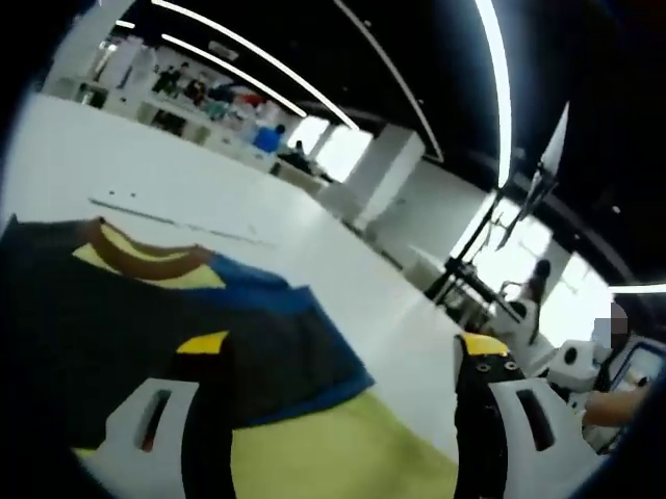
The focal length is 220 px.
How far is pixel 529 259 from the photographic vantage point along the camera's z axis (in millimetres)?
3135

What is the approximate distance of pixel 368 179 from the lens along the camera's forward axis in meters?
3.99

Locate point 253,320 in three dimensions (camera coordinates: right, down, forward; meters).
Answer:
(-0.071, 0.062, 0.161)

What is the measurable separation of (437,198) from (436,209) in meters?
0.27

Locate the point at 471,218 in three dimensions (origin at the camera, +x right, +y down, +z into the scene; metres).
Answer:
(2.656, -0.517, 3.936)

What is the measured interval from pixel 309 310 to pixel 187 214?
201 millimetres

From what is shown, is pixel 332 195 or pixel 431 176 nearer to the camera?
pixel 332 195

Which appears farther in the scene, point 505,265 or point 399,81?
point 505,265

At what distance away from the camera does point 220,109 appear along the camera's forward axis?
3803 millimetres

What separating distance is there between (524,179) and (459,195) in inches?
61.85

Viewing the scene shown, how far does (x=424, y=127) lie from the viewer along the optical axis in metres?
3.53

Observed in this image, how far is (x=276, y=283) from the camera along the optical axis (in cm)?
23.0

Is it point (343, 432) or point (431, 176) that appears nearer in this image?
point (343, 432)

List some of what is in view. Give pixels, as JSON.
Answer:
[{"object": "yellow template", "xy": [333, 453]}, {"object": "brown collar", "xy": [142, 260]}, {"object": "white table", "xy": [94, 165]}, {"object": "garment", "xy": [125, 312]}]

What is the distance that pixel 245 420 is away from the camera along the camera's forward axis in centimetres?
8.4

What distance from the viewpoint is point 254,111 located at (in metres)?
4.69

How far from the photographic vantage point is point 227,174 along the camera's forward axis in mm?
515

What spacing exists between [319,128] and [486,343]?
248.24 inches
